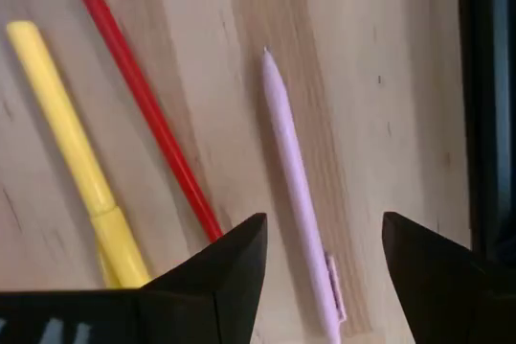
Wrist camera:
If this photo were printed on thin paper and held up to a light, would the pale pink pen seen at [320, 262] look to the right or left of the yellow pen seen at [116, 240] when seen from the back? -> left
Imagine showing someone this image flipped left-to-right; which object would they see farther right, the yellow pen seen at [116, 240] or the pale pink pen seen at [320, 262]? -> the yellow pen
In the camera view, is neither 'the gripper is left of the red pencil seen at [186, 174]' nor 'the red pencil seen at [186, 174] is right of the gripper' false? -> no
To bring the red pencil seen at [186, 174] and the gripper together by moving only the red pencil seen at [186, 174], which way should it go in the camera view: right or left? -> right
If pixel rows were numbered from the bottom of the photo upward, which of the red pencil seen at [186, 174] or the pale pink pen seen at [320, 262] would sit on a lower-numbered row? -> the pale pink pen
